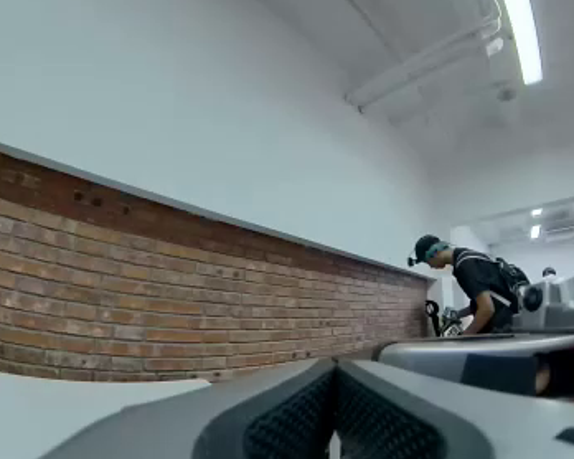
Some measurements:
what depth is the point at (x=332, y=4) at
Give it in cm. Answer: Approximately 160.4 cm
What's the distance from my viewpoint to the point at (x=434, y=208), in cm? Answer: Approximately 295.2 cm
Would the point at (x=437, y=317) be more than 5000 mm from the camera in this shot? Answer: Nope
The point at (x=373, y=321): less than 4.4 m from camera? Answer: Yep
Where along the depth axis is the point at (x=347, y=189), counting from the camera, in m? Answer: Approximately 1.771 m
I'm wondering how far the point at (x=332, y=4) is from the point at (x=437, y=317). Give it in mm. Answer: Approximately 3145 mm
